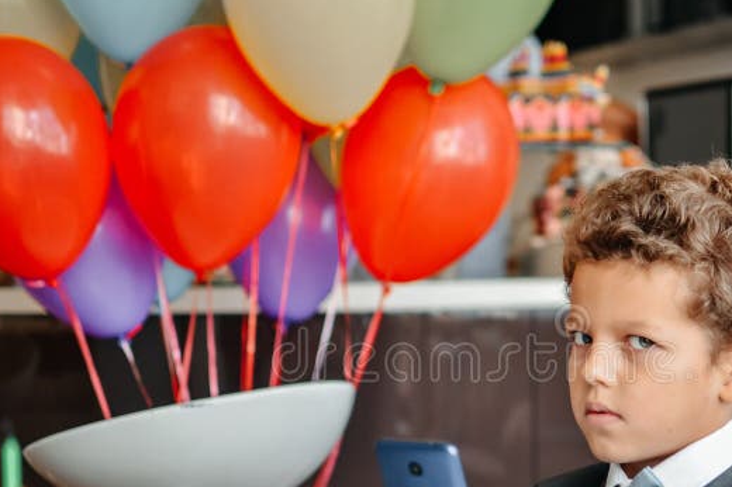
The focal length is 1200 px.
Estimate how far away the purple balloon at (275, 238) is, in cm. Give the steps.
Opposite edges: (327, 179), (243, 289)
True span ≈ 22.0 cm
Apparent span = √((327 − 243)² + (289 − 179)²) = 138 px
Depth = focal length × true span ÷ apparent span = 1200 × 22.0 ÷ 138 = 191.3 cm
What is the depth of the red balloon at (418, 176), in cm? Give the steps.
Opposite edges: (410, 67), (410, 282)
True span ≈ 31.0 cm
Apparent span = 282 − 67 = 215 px
Depth = focal length × true span ÷ apparent span = 1200 × 31.0 ÷ 215 = 173.0 cm
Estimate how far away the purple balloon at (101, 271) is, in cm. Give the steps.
Opposite edges: (118, 185), (28, 293)
True span ≈ 21.0 cm
Apparent span = √((118 − 28)² + (293 − 185)²) = 141 px
Depth = focal length × true span ÷ apparent span = 1200 × 21.0 ÷ 141 = 178.7 cm
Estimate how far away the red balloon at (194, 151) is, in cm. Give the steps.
Opposite edges: (134, 64), (263, 231)
True span ≈ 27.4 cm
Apparent span = √((263 − 134)² + (231 − 64)²) = 211 px
Depth = focal length × true span ÷ apparent span = 1200 × 27.4 ÷ 211 = 155.8 cm
